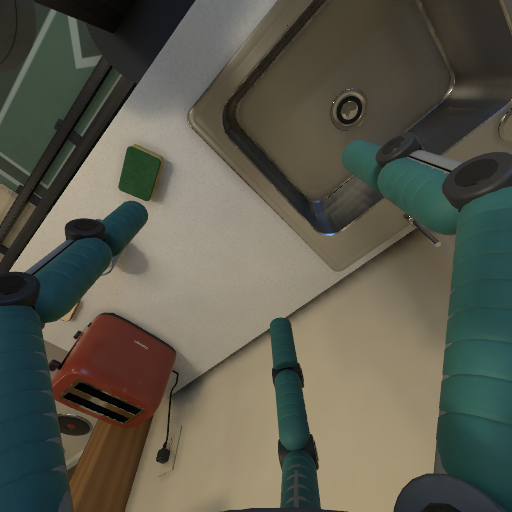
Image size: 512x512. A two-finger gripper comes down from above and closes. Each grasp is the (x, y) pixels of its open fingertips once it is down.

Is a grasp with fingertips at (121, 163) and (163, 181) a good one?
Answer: Yes

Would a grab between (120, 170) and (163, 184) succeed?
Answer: Yes

